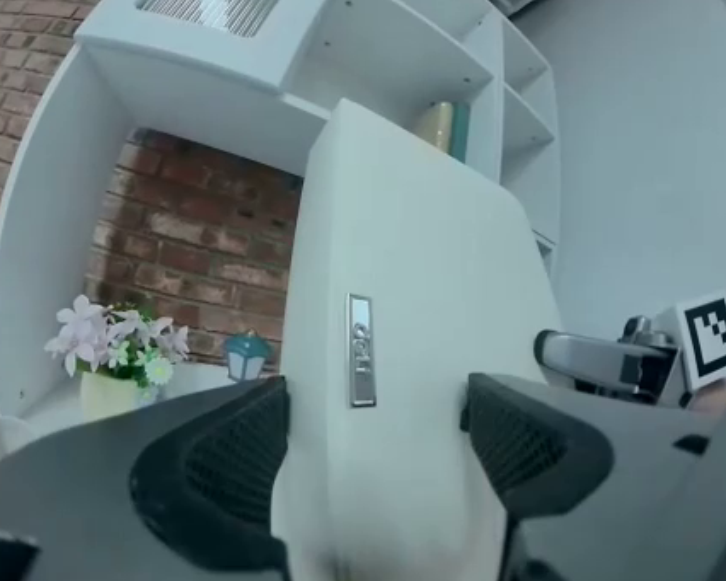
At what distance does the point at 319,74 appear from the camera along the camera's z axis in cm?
49.5

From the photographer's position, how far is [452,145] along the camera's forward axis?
48.1 centimetres

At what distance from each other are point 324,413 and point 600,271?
89.4 cm

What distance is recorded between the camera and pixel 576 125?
2.133 feet

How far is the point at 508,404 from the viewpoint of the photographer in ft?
0.23

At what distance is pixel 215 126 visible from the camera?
0.36 meters

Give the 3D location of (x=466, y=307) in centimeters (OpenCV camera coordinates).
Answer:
(4.6, 0.9, 11.1)

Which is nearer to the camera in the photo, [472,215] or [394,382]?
[394,382]

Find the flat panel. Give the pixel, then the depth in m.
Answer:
(408,319), 0.099 m

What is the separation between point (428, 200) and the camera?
0.12m

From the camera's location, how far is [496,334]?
0.12 metres

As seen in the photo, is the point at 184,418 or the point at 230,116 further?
the point at 230,116

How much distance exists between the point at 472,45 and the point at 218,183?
0.80 meters

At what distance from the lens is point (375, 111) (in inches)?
22.50

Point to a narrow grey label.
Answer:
(362,351)

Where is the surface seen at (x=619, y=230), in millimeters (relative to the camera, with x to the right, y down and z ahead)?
(766, -148, 550)

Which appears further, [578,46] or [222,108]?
[578,46]

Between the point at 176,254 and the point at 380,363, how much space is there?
1.958 feet

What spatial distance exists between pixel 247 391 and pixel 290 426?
27mm
